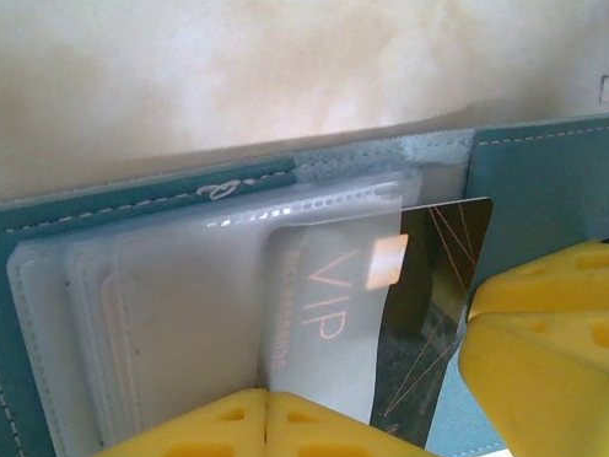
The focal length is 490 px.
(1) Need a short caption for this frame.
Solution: Yellow gripper fingers at an open teal card holder with a VIP card partly in a clear sleeve.
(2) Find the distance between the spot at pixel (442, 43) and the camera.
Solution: 0.098 m
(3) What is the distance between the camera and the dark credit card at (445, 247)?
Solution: 0.102 m
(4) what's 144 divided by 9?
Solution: 16
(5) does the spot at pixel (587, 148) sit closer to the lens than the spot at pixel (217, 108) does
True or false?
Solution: false
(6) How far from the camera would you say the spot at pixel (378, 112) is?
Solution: 0.096 m
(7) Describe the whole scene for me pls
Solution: A teal card holder with clear plastic sleeves lies open on a pale, mottled surface. A dark card with thin copper-coloured lines is partly inside one of the sleeves. Yellow gripper fingers come in from the bottom and right edges.
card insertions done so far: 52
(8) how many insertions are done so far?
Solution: 52 insertions
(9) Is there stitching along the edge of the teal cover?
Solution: Yes, there's a line of light stitching along its edge.
